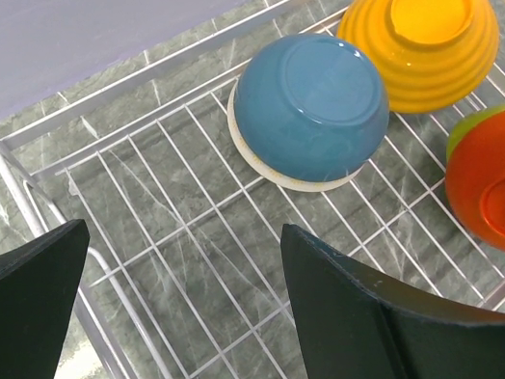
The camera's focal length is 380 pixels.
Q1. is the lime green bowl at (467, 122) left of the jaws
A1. no

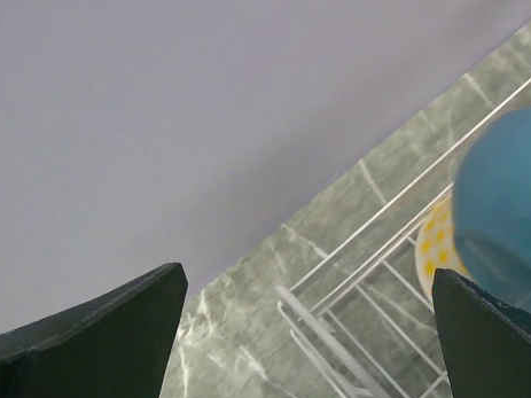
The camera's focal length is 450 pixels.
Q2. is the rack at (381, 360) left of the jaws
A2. no

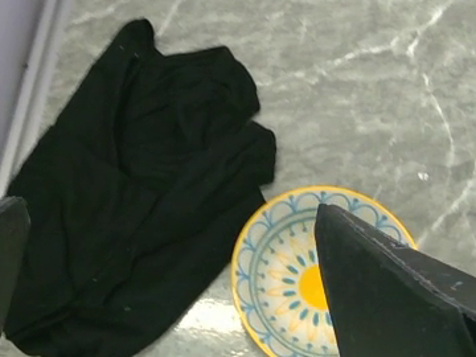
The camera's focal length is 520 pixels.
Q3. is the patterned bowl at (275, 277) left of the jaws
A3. no

